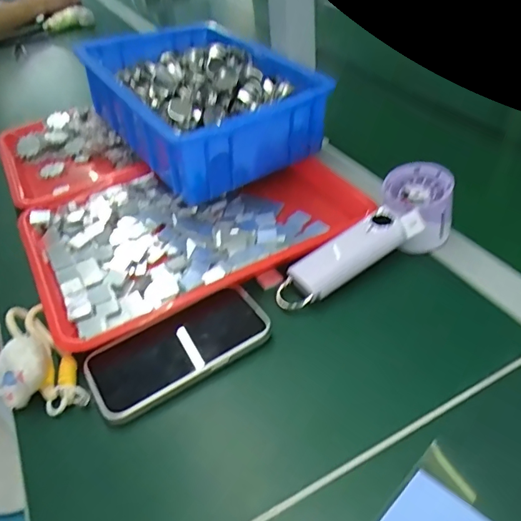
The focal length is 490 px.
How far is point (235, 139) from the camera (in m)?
0.562
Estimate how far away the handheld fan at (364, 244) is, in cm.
45.2
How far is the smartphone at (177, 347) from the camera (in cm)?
40.9
